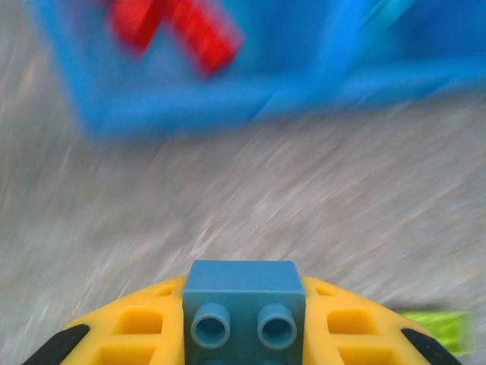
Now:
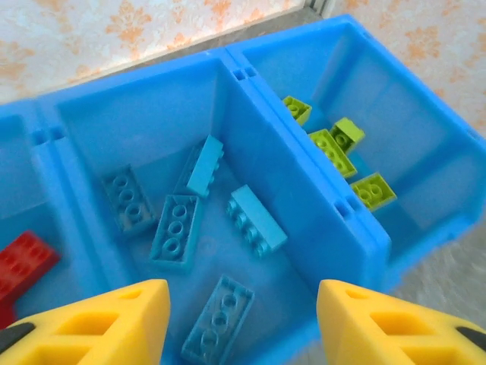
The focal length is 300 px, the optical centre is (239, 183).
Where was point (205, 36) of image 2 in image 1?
out of view
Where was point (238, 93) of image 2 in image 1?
out of view
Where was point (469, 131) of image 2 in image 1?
out of view
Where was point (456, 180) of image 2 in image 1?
out of view
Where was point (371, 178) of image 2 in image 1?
out of view
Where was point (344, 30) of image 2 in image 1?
out of view
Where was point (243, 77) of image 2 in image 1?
out of view
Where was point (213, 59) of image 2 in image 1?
out of view
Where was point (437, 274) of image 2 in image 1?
out of view
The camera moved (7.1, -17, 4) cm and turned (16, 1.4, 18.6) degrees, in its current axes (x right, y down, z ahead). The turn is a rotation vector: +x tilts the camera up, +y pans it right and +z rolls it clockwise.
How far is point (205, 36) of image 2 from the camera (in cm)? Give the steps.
In image 1: out of view, so can't triangulate
Estimated depth ≈ 45.5 cm
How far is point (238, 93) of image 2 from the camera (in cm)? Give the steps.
In image 1: out of view, so can't triangulate
Estimated depth ≈ 24.6 cm
